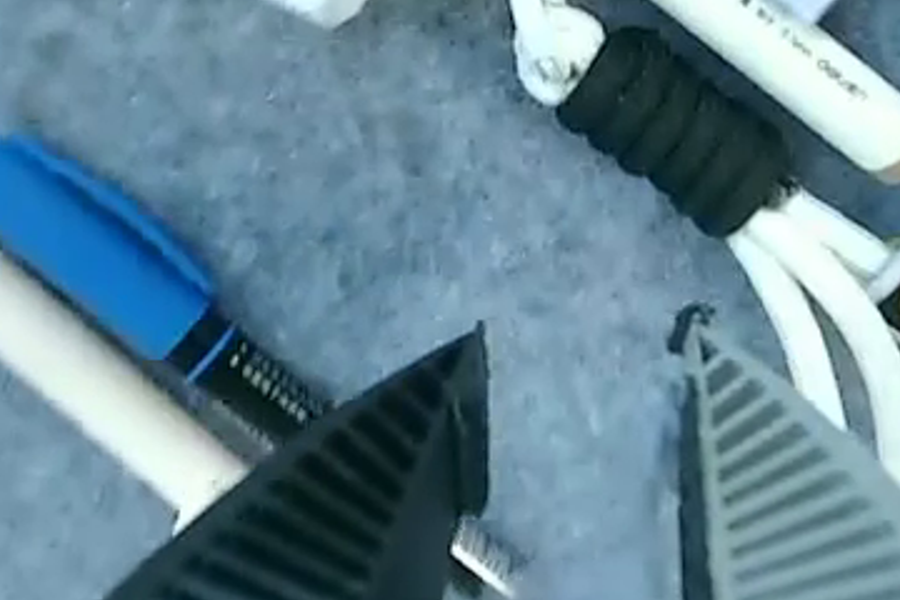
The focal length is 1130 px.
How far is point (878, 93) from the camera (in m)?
0.146
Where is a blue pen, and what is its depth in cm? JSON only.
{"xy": [53, 213], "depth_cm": 15.8}
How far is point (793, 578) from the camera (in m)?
0.092
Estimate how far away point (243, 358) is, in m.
0.169
